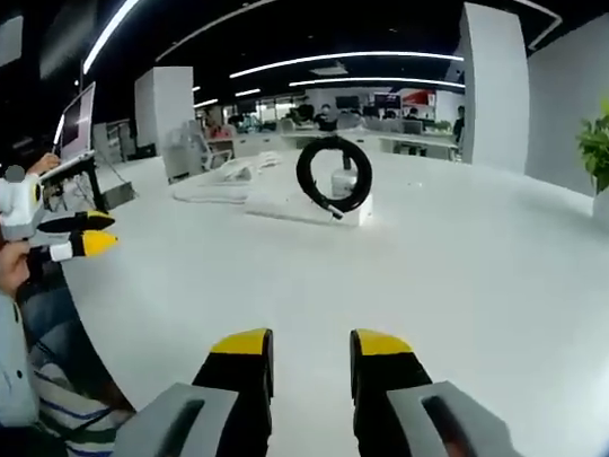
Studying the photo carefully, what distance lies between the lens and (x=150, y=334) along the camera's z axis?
16.2 cm

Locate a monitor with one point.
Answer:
[76,128]

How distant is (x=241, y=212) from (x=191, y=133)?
355.9 cm

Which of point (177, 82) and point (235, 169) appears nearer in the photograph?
point (235, 169)

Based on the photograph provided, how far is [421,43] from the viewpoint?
9.425 feet

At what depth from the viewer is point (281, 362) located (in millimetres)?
147

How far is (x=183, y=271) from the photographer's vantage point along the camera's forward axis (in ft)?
0.82

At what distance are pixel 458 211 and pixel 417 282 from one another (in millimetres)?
243

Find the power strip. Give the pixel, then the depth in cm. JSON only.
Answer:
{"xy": [298, 210], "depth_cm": 35.6}

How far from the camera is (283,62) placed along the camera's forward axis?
13.183 ft

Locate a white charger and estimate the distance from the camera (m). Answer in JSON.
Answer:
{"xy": [345, 187], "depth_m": 0.304}

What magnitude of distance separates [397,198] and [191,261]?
1.247 ft

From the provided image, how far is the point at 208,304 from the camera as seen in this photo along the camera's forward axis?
0.20 metres

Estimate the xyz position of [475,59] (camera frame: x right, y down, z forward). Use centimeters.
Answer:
(176.0, -177.2, 149.8)

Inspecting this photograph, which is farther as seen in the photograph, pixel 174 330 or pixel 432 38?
pixel 432 38

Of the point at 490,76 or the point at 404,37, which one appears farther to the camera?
the point at 404,37

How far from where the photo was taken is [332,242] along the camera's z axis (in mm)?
300

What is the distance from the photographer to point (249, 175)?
0.62m

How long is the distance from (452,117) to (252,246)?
5200 mm

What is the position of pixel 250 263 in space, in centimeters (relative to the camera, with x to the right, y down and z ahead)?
(-6.1, 4.0, 26.3)
